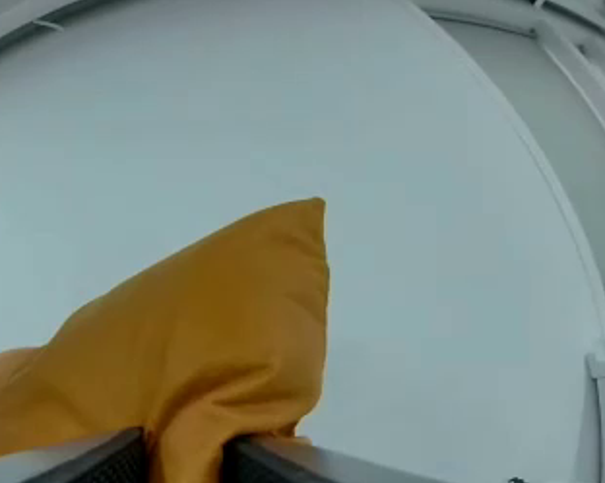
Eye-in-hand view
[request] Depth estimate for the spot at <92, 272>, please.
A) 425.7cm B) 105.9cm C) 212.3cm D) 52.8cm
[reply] D
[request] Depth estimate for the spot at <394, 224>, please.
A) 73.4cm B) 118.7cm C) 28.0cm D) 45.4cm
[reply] A
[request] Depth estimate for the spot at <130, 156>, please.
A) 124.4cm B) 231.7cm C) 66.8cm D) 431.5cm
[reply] C
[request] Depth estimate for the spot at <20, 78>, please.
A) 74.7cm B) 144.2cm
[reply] A
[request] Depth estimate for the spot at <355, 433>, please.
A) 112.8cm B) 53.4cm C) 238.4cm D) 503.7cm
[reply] B
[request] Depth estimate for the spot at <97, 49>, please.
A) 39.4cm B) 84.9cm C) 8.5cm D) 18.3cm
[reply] B
